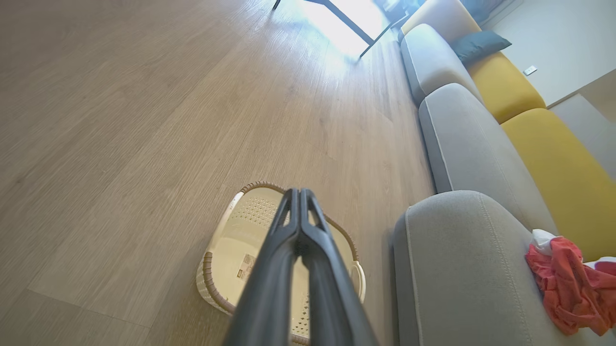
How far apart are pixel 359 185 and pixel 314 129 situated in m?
0.277

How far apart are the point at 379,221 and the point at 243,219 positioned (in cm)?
54.7

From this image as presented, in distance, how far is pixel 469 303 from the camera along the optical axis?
50.3 cm

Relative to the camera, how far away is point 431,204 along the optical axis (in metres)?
0.710

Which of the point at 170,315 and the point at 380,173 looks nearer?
the point at 170,315

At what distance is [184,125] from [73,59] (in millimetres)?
276

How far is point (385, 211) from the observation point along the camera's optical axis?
91.6 centimetres

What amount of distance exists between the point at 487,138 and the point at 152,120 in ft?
4.586

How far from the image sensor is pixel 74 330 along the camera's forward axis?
32.6 centimetres

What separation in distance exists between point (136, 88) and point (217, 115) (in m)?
0.200

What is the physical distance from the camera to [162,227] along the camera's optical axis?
18.29 inches

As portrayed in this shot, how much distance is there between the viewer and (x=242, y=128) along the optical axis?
710mm

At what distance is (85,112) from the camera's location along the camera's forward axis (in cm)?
48.5

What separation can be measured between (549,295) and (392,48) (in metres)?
2.254

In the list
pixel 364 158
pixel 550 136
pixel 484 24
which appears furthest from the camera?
pixel 484 24

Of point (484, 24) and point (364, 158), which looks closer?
point (364, 158)

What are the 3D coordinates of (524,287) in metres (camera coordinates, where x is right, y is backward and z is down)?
(0.462, -0.470, 0.257)

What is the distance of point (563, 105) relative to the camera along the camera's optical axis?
168.0 centimetres

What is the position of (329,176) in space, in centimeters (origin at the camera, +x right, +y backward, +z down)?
(8.4, -82.8, 3.7)

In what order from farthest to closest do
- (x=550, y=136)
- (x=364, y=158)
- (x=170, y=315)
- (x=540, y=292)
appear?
(x=550, y=136), (x=364, y=158), (x=540, y=292), (x=170, y=315)

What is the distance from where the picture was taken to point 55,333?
0.311m

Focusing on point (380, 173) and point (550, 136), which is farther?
point (550, 136)

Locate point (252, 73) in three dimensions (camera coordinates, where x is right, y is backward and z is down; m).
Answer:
(-0.194, -0.860, -0.339)
